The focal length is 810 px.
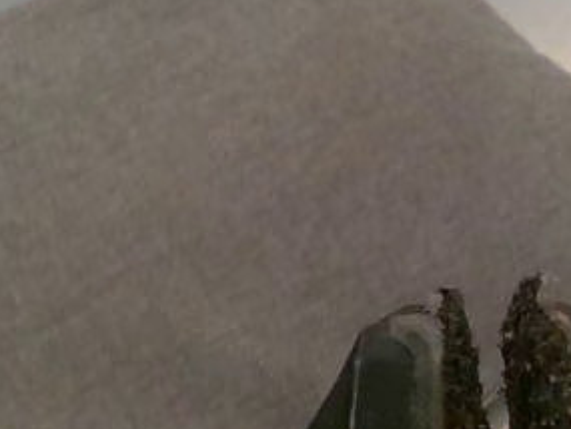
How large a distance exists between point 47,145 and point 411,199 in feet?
0.340

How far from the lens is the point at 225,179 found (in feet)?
0.749

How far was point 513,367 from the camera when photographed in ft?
0.315

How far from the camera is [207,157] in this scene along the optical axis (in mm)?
232

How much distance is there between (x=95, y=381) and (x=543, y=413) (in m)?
0.143

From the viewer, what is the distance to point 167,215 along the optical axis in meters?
0.223

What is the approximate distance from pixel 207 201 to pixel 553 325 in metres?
0.149

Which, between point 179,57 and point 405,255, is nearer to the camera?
point 405,255

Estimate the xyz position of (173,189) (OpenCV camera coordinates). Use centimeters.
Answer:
(-3.0, -0.6, 22.7)

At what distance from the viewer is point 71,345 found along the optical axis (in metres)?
0.205

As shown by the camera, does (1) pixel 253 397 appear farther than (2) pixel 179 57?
No

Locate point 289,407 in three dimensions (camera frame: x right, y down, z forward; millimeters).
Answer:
(1, 50, 208)

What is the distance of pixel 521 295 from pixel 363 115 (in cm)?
14.4

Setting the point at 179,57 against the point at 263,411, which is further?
the point at 179,57

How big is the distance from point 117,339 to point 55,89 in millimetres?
88

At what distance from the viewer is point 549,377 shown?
8.0 centimetres

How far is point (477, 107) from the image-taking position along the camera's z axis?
0.806 ft

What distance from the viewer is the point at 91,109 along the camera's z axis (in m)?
0.247

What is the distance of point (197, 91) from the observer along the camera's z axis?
0.246 metres

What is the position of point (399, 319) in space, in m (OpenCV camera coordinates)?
(0.012, 0.012, 0.087)

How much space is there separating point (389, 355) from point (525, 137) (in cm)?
18.1
